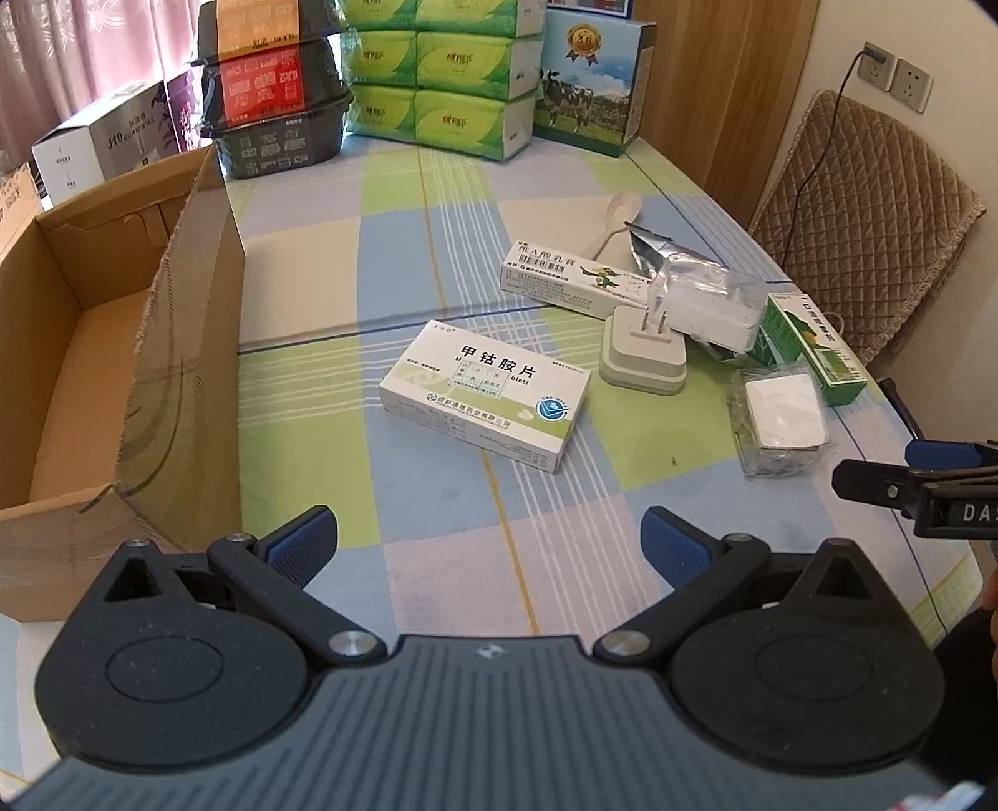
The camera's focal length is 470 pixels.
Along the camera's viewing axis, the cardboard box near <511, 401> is 0.279 meters out.
